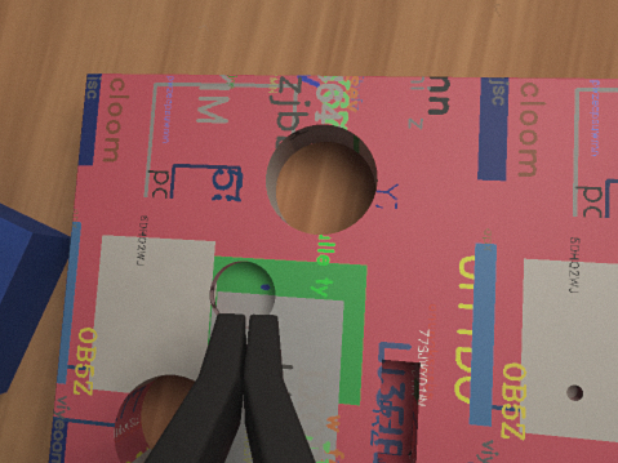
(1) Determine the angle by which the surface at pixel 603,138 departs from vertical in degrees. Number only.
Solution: 90
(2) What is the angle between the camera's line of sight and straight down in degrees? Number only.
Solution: 7
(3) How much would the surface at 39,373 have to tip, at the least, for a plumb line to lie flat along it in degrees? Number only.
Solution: 90
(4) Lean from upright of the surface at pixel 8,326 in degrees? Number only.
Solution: 0
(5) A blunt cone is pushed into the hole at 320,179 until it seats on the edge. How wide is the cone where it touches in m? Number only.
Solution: 0.04
